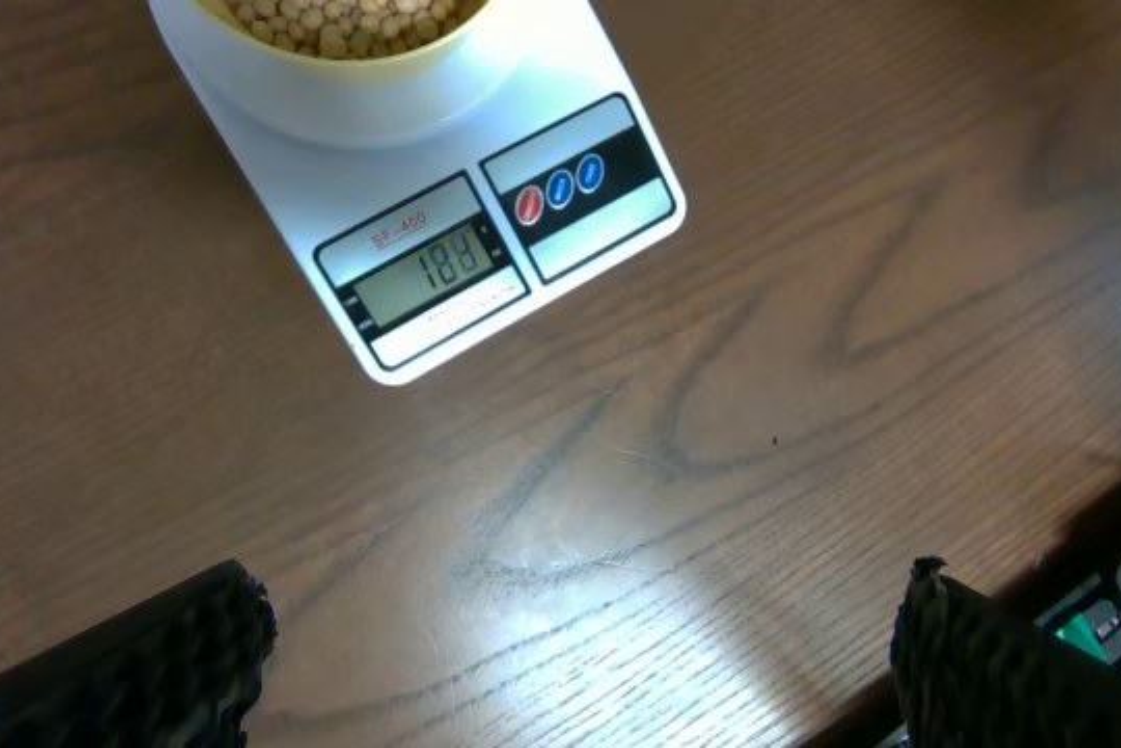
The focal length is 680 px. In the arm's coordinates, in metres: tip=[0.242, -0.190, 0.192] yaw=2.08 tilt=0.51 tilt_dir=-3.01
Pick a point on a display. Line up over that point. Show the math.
Display: pixel (439, 269)
Where the gripper would land: (491, 459)
Offset right in the image ≈ -0.023 m
Offset up in the image ≈ 0.078 m
Image right, in the arm's axes = (cos(yaw), sin(yaw)) = (cos(2.08), sin(2.08)) = (-0.487, 0.873)
Image up, in the arm's axes = (-sin(yaw), cos(yaw)) = (-0.873, -0.487)
Move = offset right × image right + offset up × image up = -0.023 × (-0.487, 0.873) + 0.078 × (-0.873, -0.487) = (-0.057, -0.058) m
Goal = tip + move = (0.242, -0.190) + (-0.057, -0.058) = (0.185, -0.248) m
Distance to move = √((-0.057)² + (-0.058)²) = 0.081 m
Lined up already (within 0.02 m)? 0.081 ≥ 0.02, so no
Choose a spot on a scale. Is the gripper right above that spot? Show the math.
Scale: pixel (447, 229)
Where the gripper would land: (491, 459)
Offset right in the image ≈ -0.020 m
Offset up in the image ≈ 0.093 m
Image right, in the arm's axes = (cos(yaw), sin(yaw)) = (cos(2.08), sin(2.08)) = (-0.487, 0.873)
Image up, in the arm's axes = (-sin(yaw), cos(yaw)) = (-0.873, -0.487)
Move = offset right × image right + offset up × image up = -0.020 × (-0.487, 0.873) + 0.093 × (-0.873, -0.487) = (-0.071, -0.063) m
Goal = tip + move = (0.242, -0.190) + (-0.071, -0.063) = (0.171, -0.253) m
Distance to move = √((-0.071)² + (-0.063)²) = 0.095 m
Lined up (within 0.02 m)? 0.095 ≥ 0.02, so no
